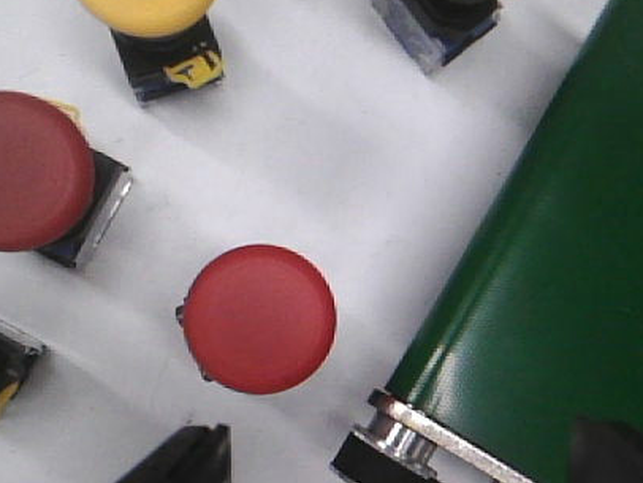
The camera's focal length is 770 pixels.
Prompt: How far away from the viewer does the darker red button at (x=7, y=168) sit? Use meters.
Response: I'd say 0.185 meters.

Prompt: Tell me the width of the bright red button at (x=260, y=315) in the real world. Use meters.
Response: 0.038 meters or so.

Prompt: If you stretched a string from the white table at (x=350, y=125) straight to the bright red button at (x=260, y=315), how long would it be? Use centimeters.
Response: Straight line: 10.8 centimeters.

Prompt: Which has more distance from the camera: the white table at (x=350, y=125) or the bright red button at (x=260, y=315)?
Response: The white table is deeper.

